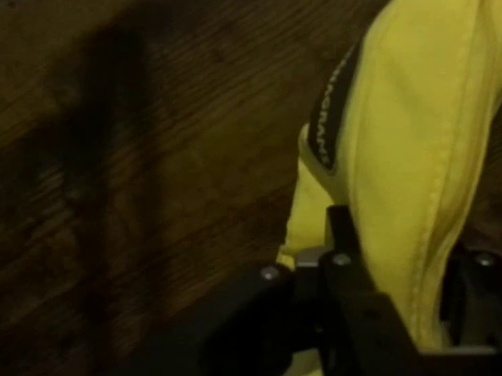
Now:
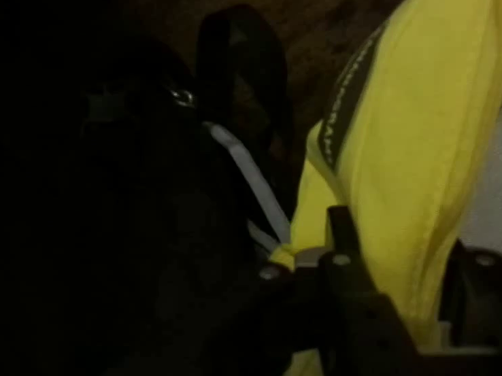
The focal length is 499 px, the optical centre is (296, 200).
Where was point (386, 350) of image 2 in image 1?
on the gripper
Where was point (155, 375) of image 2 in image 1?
on the gripper
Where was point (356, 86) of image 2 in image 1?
moved
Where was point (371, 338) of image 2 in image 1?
on the gripper
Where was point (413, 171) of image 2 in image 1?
moved
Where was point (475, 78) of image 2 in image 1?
moved
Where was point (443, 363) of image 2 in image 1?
on the gripper
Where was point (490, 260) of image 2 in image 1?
on the gripper
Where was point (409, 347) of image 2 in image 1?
on the gripper
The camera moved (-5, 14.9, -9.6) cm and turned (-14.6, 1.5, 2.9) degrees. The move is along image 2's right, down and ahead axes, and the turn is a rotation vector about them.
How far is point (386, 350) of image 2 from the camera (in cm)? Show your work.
Same point in image 1: it moves with the camera, so can't triangulate
Estimated depth ≈ 8.7 cm
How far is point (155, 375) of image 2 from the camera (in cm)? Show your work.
Same point in image 1: it moves with the camera, so can't triangulate
Estimated depth ≈ 8.6 cm
